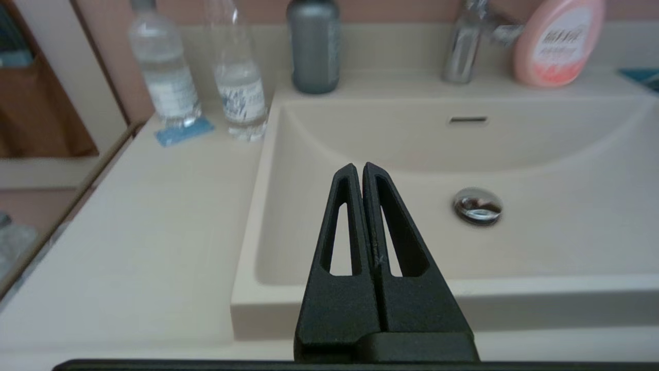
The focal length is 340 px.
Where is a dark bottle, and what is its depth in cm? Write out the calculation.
Pixel: (312, 23)
Edges: (291, 47), (340, 47)
Apparent span = 340 - 291 = 49 px
Actual span ~ 6.8 cm
Distance = focal length * actual span / apparent span = 340 * 6.8 / 49 = 47.2 cm
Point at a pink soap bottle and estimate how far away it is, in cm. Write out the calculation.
Pixel: (559, 37)
Edges: (527, 23), (589, 55)
Apparent span = sqrt((589 - 527)**2 + (55 - 23)**2) = 70 px
Actual span ~ 10.6 cm
Distance = focal length * actual span / apparent span = 340 * 10.6 / 70 = 51.5 cm
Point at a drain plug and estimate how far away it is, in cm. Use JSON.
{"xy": [477, 204], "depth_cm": 47.9}
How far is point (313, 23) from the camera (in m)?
0.443
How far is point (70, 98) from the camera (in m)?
0.587
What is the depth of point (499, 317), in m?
0.261
